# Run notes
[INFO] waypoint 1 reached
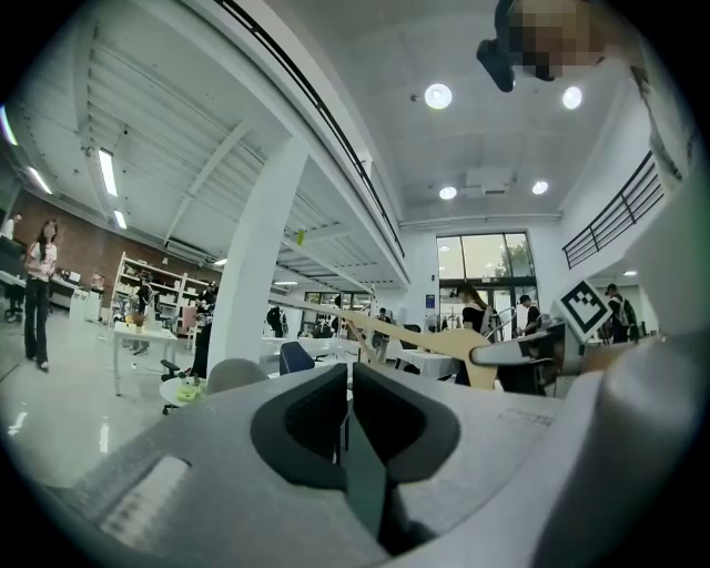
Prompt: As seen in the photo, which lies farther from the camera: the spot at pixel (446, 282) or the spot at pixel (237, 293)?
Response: The spot at pixel (446, 282).

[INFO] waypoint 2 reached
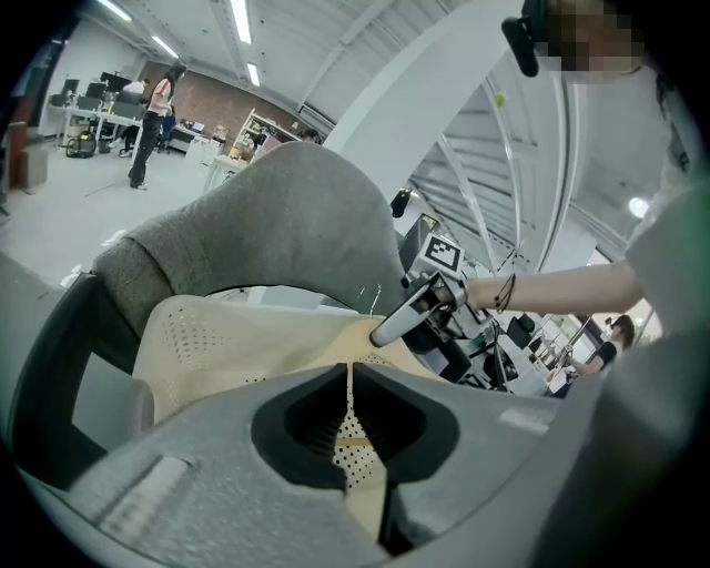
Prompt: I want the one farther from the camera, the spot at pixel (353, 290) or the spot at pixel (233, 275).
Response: The spot at pixel (353, 290).

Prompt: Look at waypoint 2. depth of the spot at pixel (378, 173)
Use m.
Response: 0.40 m.

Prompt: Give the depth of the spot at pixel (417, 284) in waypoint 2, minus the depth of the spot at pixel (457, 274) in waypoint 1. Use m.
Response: -5.05 m.

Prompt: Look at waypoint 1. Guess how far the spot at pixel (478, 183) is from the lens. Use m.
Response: 3.89 m.

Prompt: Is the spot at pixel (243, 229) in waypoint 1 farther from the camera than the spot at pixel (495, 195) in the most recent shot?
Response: No.

